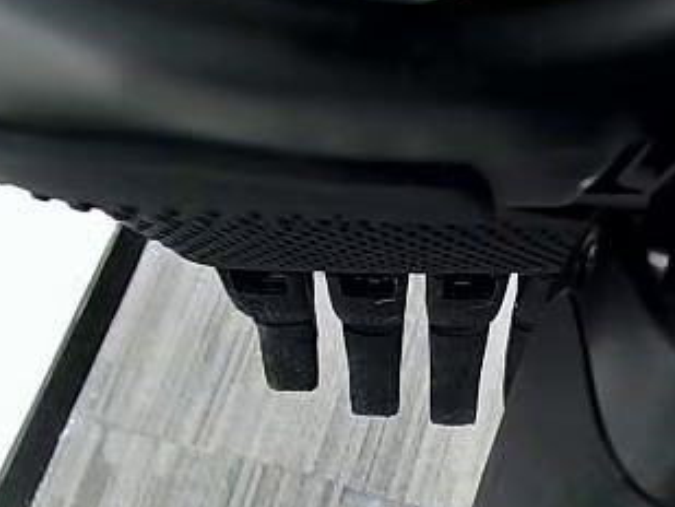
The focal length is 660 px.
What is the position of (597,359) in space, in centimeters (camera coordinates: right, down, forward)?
(2.3, 0.9, 5.7)

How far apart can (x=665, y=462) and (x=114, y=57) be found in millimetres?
54

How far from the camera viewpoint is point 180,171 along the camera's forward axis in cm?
6.5

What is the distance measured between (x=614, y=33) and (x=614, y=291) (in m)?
0.021

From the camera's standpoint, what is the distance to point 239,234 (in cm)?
8.0

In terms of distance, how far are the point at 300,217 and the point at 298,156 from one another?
13mm

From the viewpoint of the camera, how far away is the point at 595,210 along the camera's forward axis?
0.065 meters

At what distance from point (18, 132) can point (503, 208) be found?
43 millimetres

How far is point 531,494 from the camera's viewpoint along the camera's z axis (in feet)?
0.207

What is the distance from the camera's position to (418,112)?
0.184ft

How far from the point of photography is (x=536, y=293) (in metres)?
0.090

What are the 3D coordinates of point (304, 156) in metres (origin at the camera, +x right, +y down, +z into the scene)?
(-0.003, -0.008, 0.062)

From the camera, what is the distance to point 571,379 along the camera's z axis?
0.059 meters

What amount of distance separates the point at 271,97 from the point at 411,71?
0.037ft

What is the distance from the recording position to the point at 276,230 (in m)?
0.078

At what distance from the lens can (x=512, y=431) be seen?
0.071 m

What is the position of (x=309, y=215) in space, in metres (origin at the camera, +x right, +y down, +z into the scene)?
(-0.003, -0.004, 0.073)
